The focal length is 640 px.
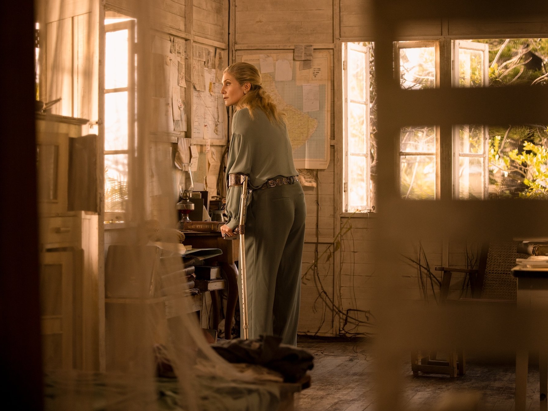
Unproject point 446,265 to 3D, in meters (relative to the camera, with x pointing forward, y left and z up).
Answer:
(5.12, -1.38, -0.48)

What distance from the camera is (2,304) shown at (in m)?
1.70

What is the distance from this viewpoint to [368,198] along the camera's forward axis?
5.48 metres

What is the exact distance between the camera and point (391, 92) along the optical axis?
4.84 feet

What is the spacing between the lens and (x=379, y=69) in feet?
4.87

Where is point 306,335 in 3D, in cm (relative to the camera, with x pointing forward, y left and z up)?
(539, -28, -109)

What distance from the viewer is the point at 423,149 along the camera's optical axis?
5314mm

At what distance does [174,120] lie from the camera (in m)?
4.76

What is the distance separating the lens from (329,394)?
12.3 ft

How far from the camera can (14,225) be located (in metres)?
1.72

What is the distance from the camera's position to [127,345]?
1.85m

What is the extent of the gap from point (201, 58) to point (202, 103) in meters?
0.36

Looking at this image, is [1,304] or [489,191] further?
[489,191]

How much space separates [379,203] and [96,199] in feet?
3.00

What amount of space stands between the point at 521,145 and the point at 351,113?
140 centimetres

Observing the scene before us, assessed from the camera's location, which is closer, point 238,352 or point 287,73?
point 238,352

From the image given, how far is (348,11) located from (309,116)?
0.92 m

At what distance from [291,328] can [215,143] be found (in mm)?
2010

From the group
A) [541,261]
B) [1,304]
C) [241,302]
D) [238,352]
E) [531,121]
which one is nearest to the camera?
[531,121]

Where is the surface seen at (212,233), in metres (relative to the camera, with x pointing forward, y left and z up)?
(4.24, 0.41, -0.18)

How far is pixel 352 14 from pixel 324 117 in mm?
867

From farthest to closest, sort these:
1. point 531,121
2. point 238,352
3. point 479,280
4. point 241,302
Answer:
point 479,280, point 241,302, point 238,352, point 531,121

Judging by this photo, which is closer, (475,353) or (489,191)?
(475,353)
